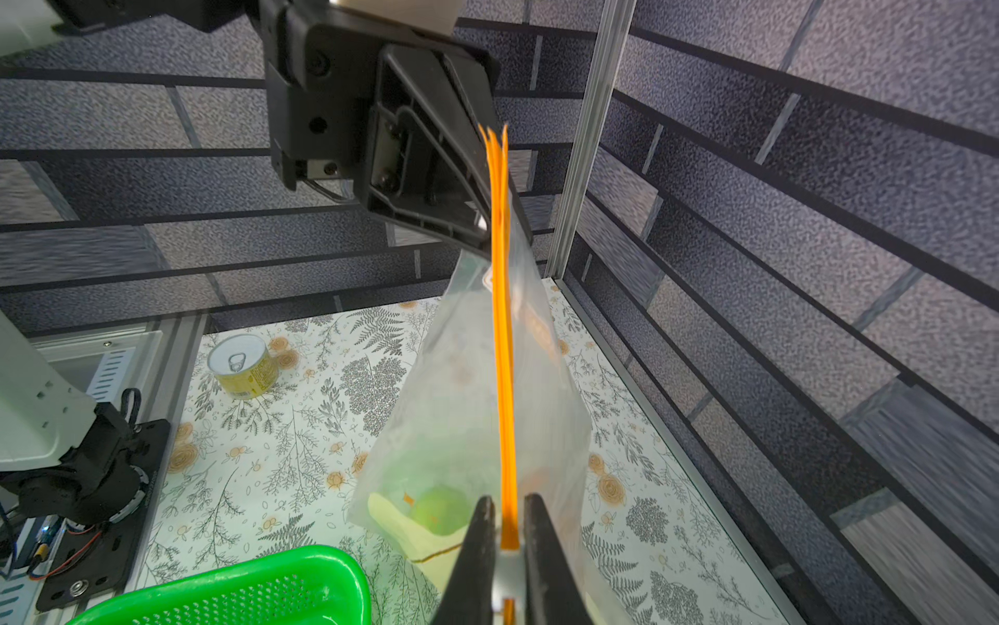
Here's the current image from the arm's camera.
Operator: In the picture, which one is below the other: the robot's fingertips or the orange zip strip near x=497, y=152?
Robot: The robot's fingertips appear below the orange zip strip near x=497, y=152 in the picture.
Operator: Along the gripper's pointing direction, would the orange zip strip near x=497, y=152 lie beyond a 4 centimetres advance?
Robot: Yep.
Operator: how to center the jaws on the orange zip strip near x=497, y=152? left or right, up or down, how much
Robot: Move 0.3 centimetres to the left and 8.1 centimetres up to align with the orange zip strip near x=497, y=152.
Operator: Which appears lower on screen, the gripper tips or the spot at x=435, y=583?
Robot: The spot at x=435, y=583 is lower in the frame.
